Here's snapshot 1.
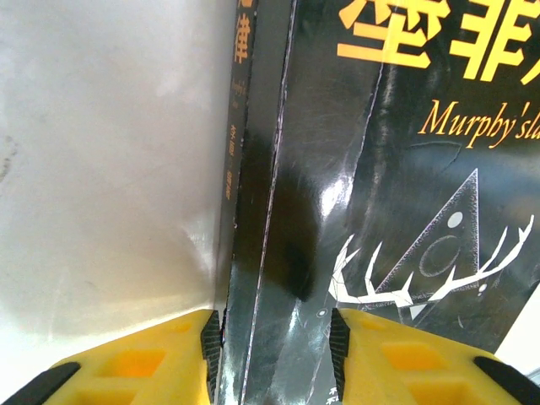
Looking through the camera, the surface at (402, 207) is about 9.1 cm away.
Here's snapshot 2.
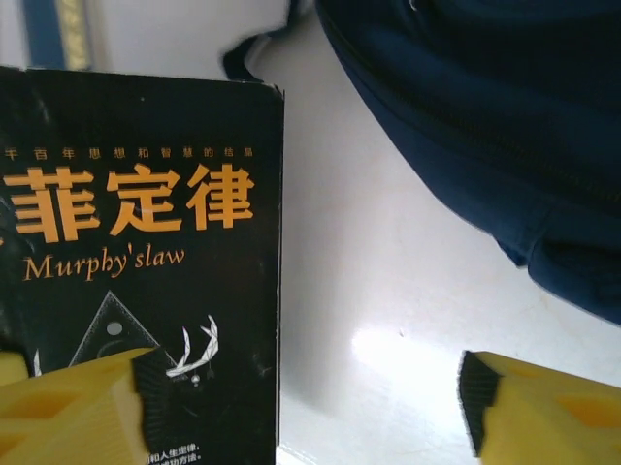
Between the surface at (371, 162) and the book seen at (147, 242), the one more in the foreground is the book seen at (147, 242).
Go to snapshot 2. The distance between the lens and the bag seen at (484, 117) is 12.0 cm.
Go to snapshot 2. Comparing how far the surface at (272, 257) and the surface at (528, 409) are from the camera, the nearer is the surface at (528, 409).
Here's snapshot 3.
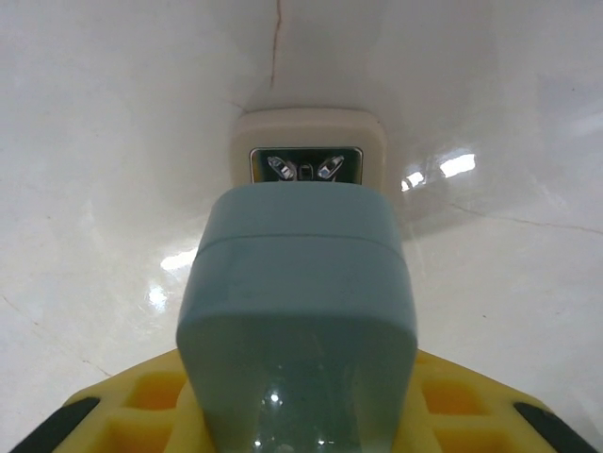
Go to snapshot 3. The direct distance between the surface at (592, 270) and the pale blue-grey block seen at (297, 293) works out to 10.9 cm.
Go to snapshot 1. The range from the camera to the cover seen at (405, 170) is 8.4 cm.
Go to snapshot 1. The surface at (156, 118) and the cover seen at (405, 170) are 6.1 cm apart.
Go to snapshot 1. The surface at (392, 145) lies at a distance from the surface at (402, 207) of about 2.0 cm.
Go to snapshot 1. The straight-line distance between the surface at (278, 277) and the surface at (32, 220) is 5.6 cm.
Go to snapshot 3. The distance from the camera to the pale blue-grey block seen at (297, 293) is 5.4 cm.
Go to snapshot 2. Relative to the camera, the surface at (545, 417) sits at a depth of 6.4 cm.
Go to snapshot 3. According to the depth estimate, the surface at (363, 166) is 9.3 cm from the camera.
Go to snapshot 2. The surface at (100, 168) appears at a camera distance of 14.3 cm.
